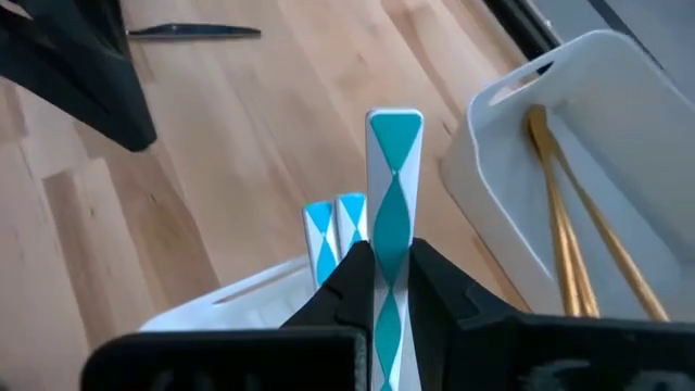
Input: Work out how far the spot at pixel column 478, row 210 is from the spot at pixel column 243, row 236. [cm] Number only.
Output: 16.9
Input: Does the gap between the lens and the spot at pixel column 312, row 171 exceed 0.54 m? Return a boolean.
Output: False
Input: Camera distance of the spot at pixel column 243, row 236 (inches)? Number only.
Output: 10.1
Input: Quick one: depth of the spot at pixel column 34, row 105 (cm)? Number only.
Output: 27.3
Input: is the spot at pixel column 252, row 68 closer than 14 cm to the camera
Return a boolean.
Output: False
